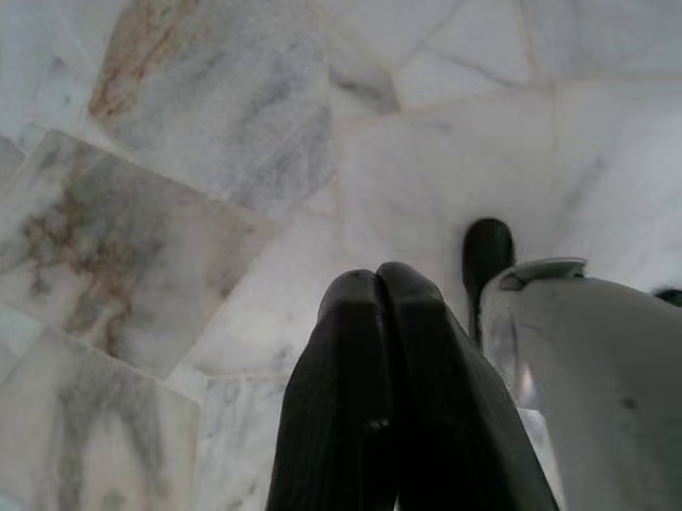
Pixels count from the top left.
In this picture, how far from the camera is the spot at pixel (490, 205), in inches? Estimated at 25.0in.
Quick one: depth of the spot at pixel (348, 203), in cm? Maybe 66.5cm.
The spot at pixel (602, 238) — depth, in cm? Around 61.9cm.
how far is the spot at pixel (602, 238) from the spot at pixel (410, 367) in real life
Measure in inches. 26.2in or so.
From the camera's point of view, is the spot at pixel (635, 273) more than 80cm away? no
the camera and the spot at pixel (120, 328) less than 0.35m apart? no
